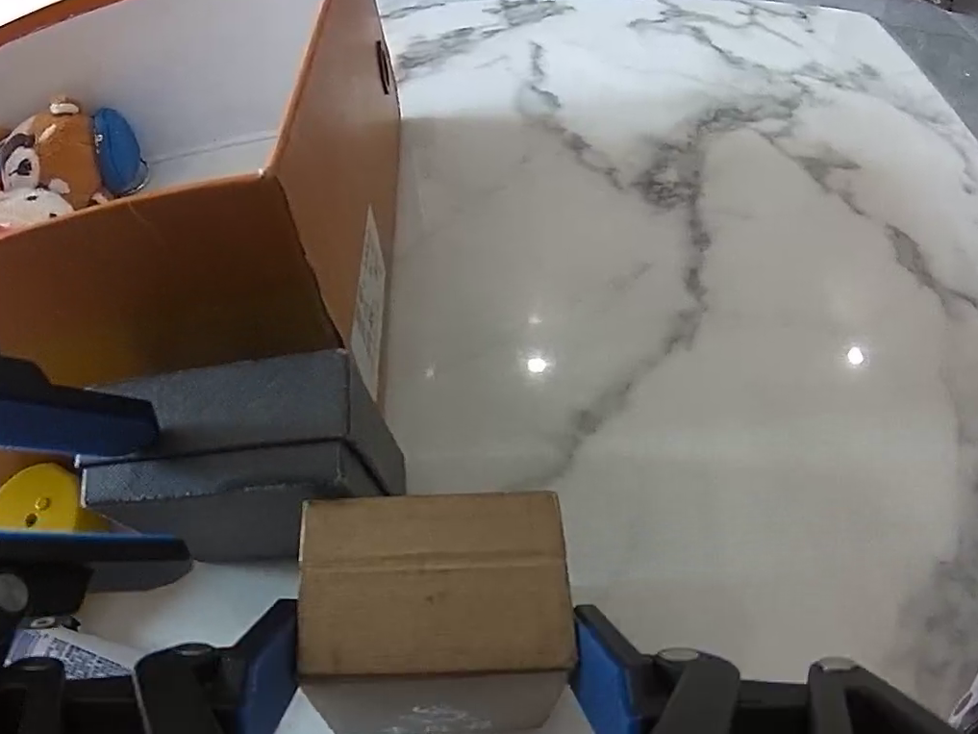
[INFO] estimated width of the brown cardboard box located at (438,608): 5 centimetres
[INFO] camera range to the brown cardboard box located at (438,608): 14 centimetres
